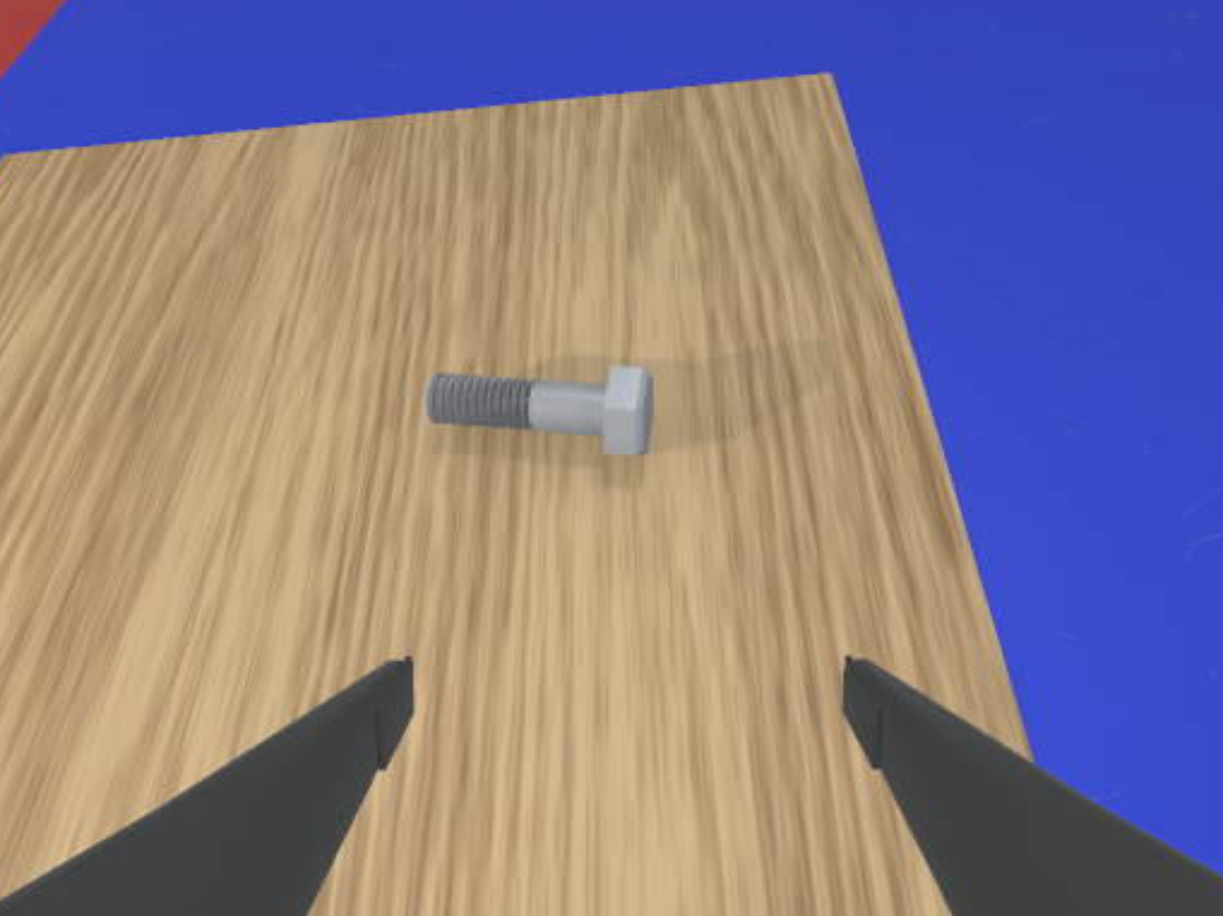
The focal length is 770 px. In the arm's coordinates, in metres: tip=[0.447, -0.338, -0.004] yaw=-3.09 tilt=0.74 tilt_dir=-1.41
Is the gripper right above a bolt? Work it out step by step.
Bolt: pixel (551, 405)
Going straight down, the gripper lands at: (656, 761)
Gap right in the picture ≈ -0.027 m
Gap up in the picture ≈ 0.092 m
Picture right, in the arm's axes = (cos(yaw), sin(yaw)) = (cos(-3.09), sin(-3.09)) = (-0.999, -0.052)
Picture up, in the arm's axes = (-sin(yaw), cos(yaw)) = (0.052, -0.999)
Move = gap right × picture right + gap up × picture up = -0.027 × (-0.999, -0.052) + 0.092 × (0.052, -0.999) = (0.032, -0.091) m
Goal = tip + move = (0.447, -0.338) + (0.032, -0.091) = (0.479, -0.429) m
Distance to move = √(0.032² + (-0.091)²) = 0.096 m
Lined up (within 0.02 m)? 0.096 ≥ 0.02, so no
